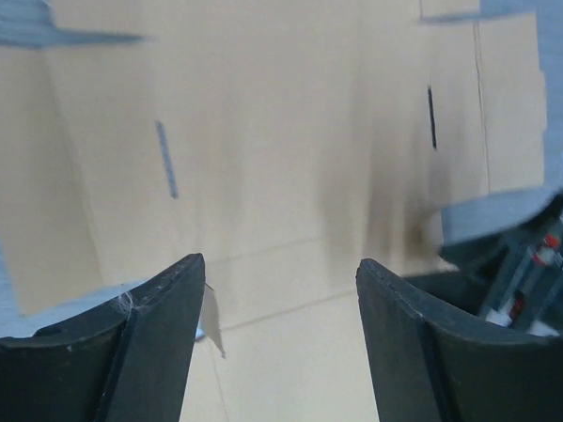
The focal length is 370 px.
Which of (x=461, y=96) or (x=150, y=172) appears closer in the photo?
(x=150, y=172)

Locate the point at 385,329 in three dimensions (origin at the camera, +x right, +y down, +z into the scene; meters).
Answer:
(0.030, 0.034, 0.106)

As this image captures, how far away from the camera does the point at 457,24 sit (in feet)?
1.191

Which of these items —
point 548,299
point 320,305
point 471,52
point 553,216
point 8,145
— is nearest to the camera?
point 548,299

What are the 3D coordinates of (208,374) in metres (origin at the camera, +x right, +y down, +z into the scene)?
(-0.065, 0.144, 0.320)

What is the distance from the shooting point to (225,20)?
0.294 metres

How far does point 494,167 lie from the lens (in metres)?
0.397

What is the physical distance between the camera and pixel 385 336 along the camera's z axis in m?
0.106

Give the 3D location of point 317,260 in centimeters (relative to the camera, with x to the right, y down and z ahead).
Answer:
(3.3, 4.6, 34.1)

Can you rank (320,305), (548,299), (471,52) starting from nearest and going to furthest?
1. (548,299)
2. (320,305)
3. (471,52)

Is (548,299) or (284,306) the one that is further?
(284,306)

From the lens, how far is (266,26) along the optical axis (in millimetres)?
305

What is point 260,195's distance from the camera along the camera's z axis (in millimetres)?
318

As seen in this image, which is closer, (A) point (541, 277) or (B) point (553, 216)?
(A) point (541, 277)

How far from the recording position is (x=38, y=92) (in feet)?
0.851

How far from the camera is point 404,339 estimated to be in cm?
9.0

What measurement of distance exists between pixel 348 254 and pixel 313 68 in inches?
6.77

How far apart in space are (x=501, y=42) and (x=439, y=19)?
3.21 inches

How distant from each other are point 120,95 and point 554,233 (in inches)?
12.31

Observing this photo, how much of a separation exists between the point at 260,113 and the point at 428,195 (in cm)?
19.0

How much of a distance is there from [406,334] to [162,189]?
0.800 feet

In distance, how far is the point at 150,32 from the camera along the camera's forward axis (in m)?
0.278

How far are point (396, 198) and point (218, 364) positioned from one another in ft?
0.746
